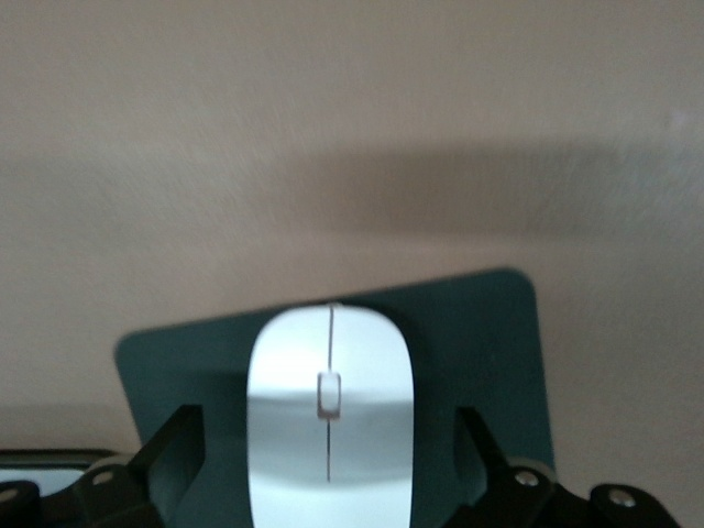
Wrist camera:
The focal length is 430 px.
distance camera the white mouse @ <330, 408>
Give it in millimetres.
Approximately 147 mm.
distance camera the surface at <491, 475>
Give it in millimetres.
Approximately 113 mm.
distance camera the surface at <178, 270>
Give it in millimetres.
Approximately 164 mm.
